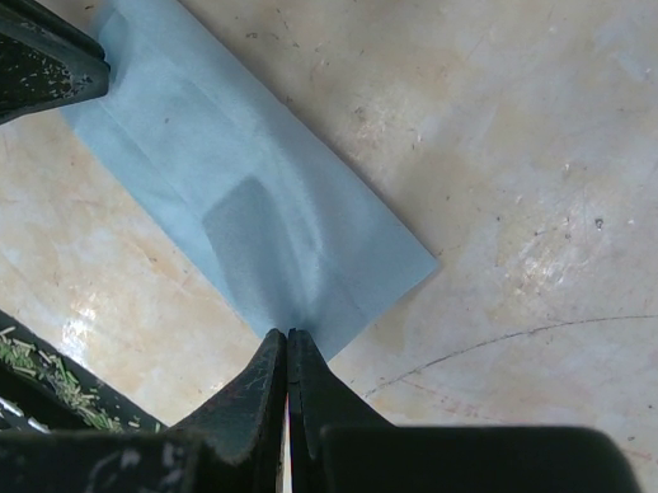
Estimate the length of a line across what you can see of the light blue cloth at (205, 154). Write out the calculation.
Actual span ≈ 12.5 cm
Endpoints: (106, 55), (372, 321)
Span in pixels = sqrt((372 - 106)^2 + (321 - 55)^2) = 376 px
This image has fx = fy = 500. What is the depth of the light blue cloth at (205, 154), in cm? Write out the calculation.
Distance from the camera = focal length * actual span / span in pixels = 500 * 12.5 / 376 = 16.6 cm
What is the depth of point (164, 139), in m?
0.168
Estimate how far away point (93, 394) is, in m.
0.237
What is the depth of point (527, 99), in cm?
13.9
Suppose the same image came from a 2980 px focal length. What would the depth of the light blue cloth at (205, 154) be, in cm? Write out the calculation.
Distance from the camera = focal length * actual span / span in pixels = 2980 * 12.5 / 376 = 99.1 cm
